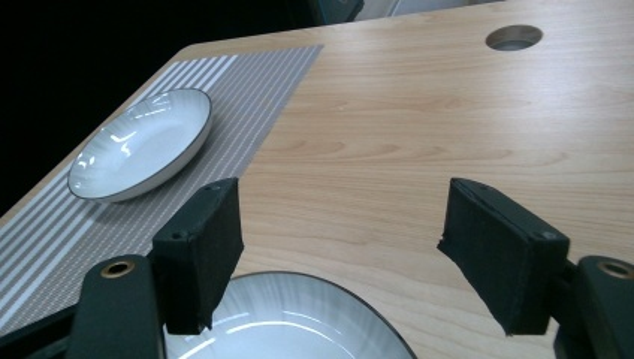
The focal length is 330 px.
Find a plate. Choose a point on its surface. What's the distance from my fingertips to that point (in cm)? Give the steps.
Where the fingertips would meet: at (342, 198), depth: about 11.2 cm
Plate: at (141, 148), depth: about 41.1 cm
Forward = object depth - fingertip depth = 41.1 - 11.2 = 29.9 cm
Right of the fingertips: about -23.1 cm
Down from the fingertips: about -4.5 cm
Straight-line distance = sqrt(forward^2 + right^2 + down^2) = sqrt(29.9^2 + (-23.1)^2 + (-4.5)^2) = 38.1 cm
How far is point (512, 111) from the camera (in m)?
0.263
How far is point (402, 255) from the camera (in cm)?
21.3
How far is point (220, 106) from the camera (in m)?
0.419
